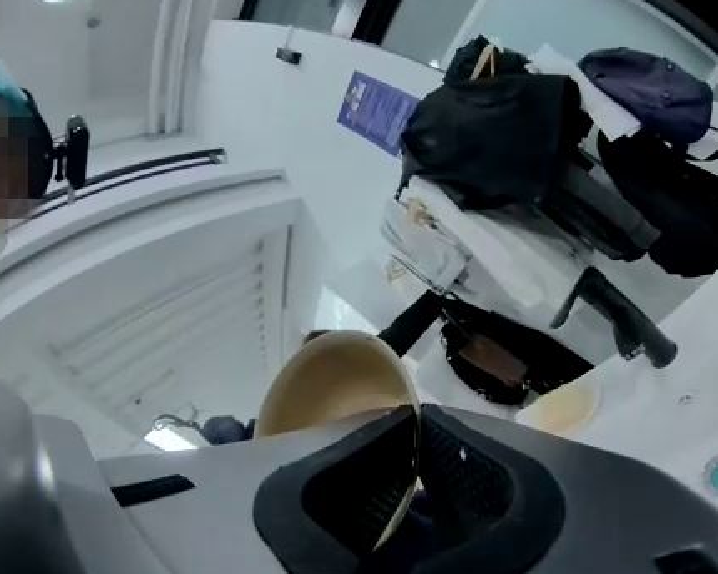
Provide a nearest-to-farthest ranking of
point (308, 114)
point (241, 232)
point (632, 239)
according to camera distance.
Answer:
point (632, 239)
point (308, 114)
point (241, 232)

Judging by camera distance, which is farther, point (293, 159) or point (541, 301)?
point (293, 159)

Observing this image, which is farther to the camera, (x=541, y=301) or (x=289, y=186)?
(x=289, y=186)

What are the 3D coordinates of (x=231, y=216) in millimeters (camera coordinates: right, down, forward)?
(-779, -417, 1474)

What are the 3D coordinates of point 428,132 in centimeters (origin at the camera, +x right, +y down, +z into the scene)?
(19.9, -48.9, 69.5)

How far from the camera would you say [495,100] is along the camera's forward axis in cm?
50.0

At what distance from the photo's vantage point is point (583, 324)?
0.86 meters

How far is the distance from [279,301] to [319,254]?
896 mm

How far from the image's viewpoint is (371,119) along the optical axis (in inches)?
45.28

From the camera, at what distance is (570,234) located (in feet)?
2.29

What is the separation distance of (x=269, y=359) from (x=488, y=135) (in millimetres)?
3623

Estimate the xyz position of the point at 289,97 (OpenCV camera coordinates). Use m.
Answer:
(-0.513, -1.236, 1.464)

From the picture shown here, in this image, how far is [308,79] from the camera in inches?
51.50

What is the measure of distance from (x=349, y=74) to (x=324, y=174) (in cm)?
60.1

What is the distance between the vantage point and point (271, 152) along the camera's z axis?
1.81m

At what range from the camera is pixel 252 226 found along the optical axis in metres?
1.66

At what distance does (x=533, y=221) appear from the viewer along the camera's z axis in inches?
28.99

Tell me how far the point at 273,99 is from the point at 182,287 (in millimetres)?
1522

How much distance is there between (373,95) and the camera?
1087mm

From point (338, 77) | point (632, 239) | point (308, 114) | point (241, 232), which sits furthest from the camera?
point (241, 232)

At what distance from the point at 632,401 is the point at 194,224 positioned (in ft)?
5.83

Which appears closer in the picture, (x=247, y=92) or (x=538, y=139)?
(x=538, y=139)

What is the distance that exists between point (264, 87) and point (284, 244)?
47.96 inches
